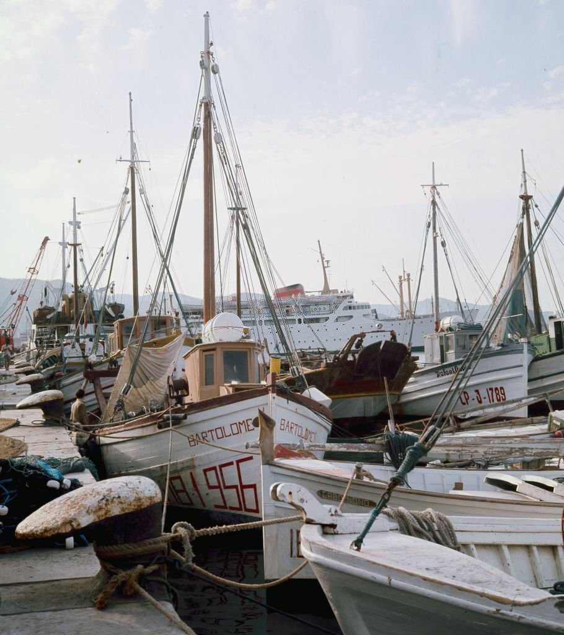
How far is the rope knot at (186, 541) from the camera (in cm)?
425.8
